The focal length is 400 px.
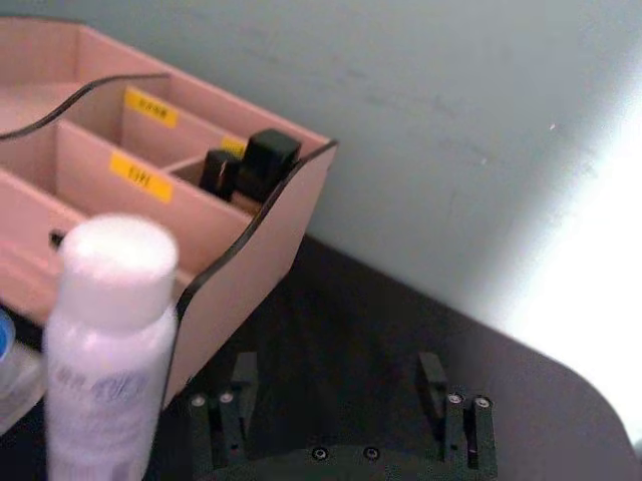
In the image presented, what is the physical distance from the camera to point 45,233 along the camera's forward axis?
0.228 metres

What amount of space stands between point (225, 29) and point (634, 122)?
1.297ft

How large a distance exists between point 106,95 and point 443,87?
289 millimetres

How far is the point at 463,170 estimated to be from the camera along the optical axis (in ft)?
1.289

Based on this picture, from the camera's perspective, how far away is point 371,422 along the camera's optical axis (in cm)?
27.9

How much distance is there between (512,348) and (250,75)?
403mm

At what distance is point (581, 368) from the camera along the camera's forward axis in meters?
0.435

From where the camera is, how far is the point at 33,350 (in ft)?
0.786

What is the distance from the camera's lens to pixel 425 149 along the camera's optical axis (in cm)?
39.7

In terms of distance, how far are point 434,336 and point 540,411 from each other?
11.1cm

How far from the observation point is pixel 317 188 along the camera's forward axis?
33.6 cm

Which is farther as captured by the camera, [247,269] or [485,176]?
[485,176]

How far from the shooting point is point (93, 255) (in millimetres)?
121

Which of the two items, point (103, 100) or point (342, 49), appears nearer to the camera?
point (103, 100)

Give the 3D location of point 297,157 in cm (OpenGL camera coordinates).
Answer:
(-1.4, 5.7, -27.1)

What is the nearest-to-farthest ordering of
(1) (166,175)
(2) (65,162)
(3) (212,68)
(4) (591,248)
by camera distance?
(1) (166,175) → (2) (65,162) → (4) (591,248) → (3) (212,68)

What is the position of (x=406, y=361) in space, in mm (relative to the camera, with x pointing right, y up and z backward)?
(77, -105, -344)
